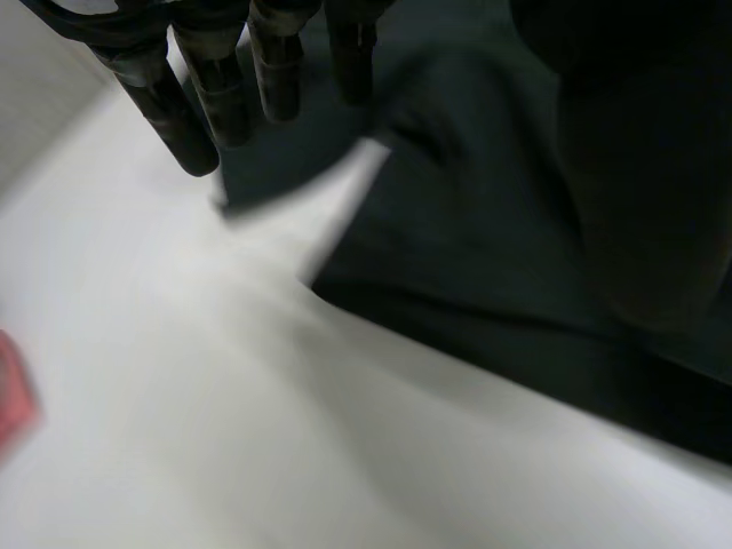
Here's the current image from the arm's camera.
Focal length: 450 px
Prompt: From the camera's point of view, how much farther is point [17, 148] than point [533, 235] (cm)? Number only.
Response: 32.2

Prompt: So how far away from us is the cloth at [480, 229] in this picture (cm)? Number only.
Response: 25.2

Prompt: If you stretched a string from the cloth at [480, 229] straight to point [602, 376], how long would it be (cm)? Number only.
Response: 9.8

Prompt: Quick one: depth of point [381, 466] (cm)? Number only.
Response: 21.6

Prompt: please estimate depth for point [478, 235]
In cm, please. Number only.
Response: 25.2

Prompt: Find the distance between point [496, 394] and the camera. In cm, please. Number only.
Response: 21.4

Prompt: Roughly how far is point [496, 394] from point [17, 148] in the actual scene (cm)? Number only.
Response: 64.8

